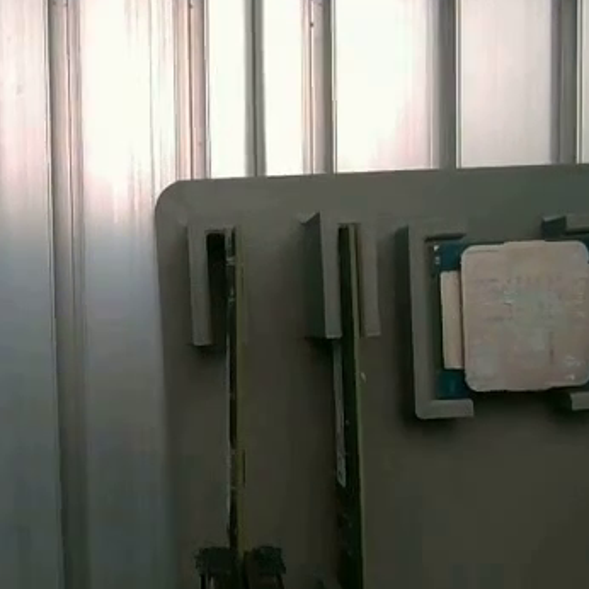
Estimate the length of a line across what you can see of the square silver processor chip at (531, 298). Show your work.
Actual size ≈ 4.3 cm
Endpoints: (530, 242), (534, 390)
Apparent size = sqrt((534 - 530)^2 + (390 - 242)^2) = 148 px
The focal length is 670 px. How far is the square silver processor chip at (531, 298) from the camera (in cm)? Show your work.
Depth = focal length * actual size / apparent size = 670 * 4.3 / 148 = 19.5 cm
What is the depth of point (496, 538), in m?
0.209
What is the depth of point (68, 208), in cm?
21.0
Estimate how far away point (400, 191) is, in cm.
20.4
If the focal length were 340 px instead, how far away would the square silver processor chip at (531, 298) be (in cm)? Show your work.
Depth = focal length * actual size / apparent size = 340 * 4.3 / 148 = 9.9 cm
